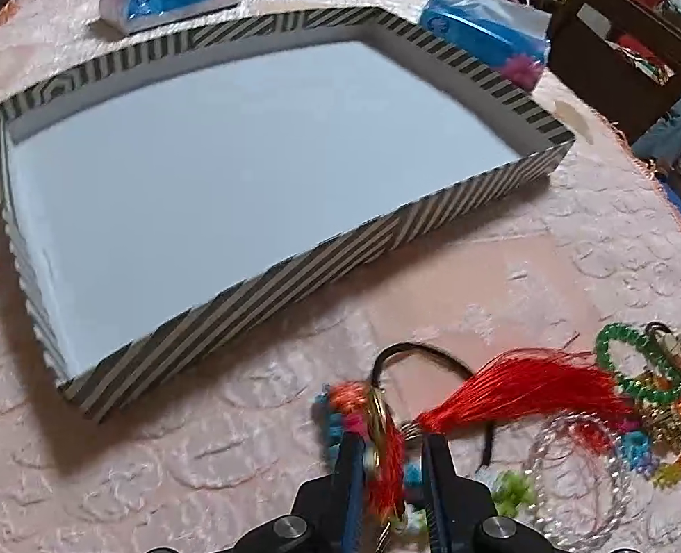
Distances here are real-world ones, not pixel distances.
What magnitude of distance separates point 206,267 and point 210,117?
123 millimetres

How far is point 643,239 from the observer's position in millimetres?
277

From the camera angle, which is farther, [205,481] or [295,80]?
[295,80]

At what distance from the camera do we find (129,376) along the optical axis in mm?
133

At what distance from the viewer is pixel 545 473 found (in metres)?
0.15

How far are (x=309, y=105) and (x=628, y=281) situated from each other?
0.806 feet

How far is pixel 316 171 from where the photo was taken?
0.779 ft

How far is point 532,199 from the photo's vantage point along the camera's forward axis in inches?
10.50

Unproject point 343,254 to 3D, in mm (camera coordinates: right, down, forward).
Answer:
(1, -9, 174)

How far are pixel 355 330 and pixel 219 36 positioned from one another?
0.826ft

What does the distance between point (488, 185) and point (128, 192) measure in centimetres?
19.2

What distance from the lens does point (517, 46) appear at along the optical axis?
356 mm

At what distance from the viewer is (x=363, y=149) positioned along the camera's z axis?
0.26 metres

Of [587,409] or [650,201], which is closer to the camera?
[587,409]

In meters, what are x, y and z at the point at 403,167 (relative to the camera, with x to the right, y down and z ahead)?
(0.037, -0.067, 0.254)

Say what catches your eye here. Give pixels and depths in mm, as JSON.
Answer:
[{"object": "red knot ornament", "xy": [387, 465], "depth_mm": 131}, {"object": "striped box", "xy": [328, 253], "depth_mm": 164}]

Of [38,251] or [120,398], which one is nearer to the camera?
[120,398]

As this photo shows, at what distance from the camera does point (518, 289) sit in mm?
214
